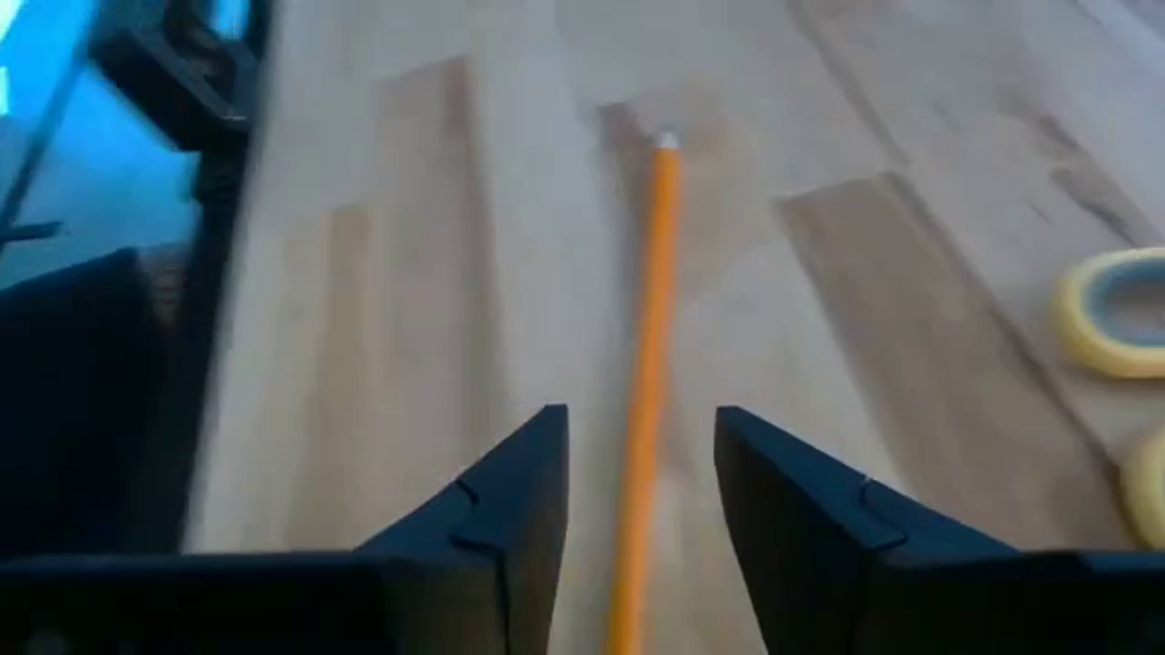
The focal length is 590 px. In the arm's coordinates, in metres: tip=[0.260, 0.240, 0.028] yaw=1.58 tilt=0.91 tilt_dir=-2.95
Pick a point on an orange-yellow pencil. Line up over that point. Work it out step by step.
Orange-yellow pencil: at (648, 382)
Where the gripper would land: (675, 488)
Offset right in the picture ≈ -0.005 m
Offset up in the picture ≈ 0.027 m
Picture right, in the arm's axes = (cos(yaw), sin(yaw)) = (cos(1.58), sin(1.58)) = (-0.009, 1.000)
Picture up, in the arm's axes = (-sin(yaw), cos(yaw)) = (-1.000, -0.009)
Move = offset right · picture right + offset up · picture up = -0.005 · (-0.009, 1.000) + 0.027 · (-1.000, -0.009) = (-0.027, -0.005) m
Target = tip + move = (0.260, 0.240) + (-0.027, -0.005) = (0.233, 0.235) m
Distance to move = √((-0.027)² + (-0.005)²) = 0.027 m
Already lined up (within 0.02 m)? 0.027 ≥ 0.02, so no
